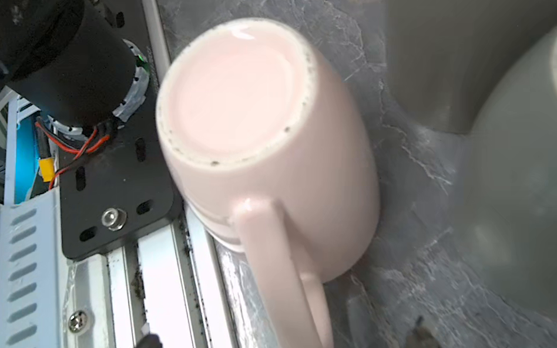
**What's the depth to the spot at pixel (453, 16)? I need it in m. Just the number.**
0.135

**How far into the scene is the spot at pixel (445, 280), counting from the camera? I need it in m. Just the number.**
0.183

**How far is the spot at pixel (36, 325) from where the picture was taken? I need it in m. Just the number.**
0.222

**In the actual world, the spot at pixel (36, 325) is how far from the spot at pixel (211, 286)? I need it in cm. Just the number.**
9.8

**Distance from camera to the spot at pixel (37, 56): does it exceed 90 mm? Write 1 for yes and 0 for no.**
1

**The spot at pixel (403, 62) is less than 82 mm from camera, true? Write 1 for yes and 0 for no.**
0

